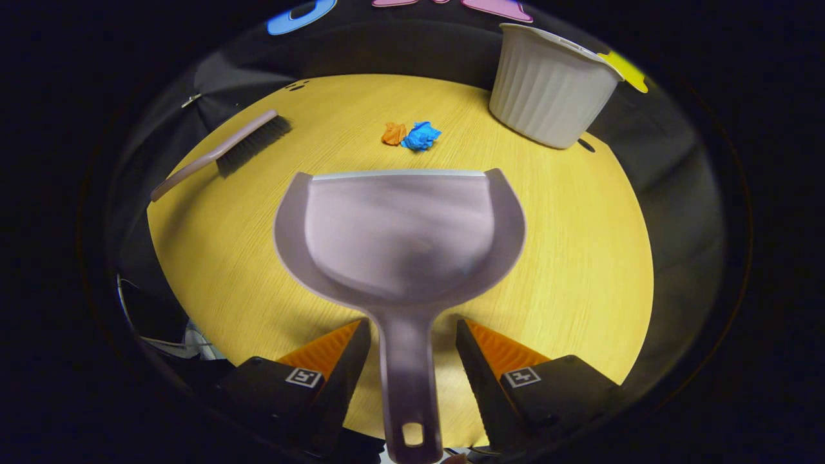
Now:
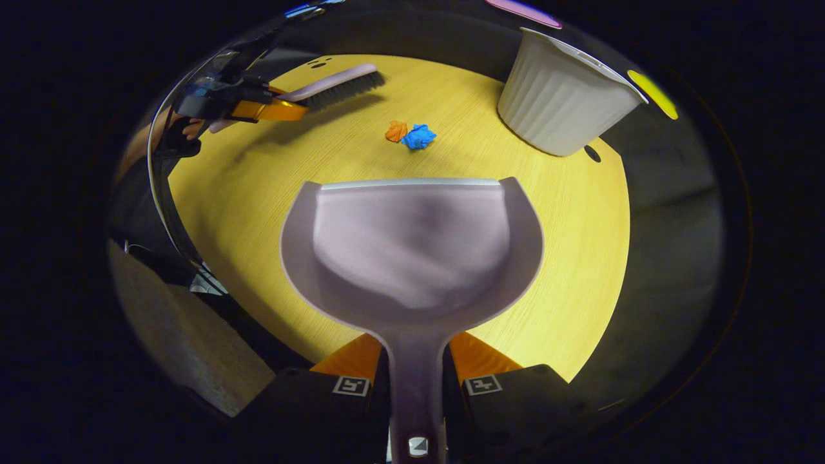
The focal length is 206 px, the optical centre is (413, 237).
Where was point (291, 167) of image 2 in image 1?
[274, 182]
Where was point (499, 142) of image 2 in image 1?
[502, 140]
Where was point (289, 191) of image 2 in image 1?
[271, 209]
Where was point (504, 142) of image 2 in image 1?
[507, 140]
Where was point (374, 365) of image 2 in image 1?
on the gripper
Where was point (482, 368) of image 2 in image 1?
on the gripper
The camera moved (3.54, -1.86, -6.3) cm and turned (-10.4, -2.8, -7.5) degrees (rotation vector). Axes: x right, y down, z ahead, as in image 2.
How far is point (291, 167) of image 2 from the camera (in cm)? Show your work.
Match in image 1: (274, 182)
Lens distortion: too large to triangulate
Estimated depth ≈ 27.5 cm
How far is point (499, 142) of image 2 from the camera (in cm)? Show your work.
Match in image 1: (502, 140)
Lens distortion: too large to triangulate
Estimated depth ≈ 30.0 cm
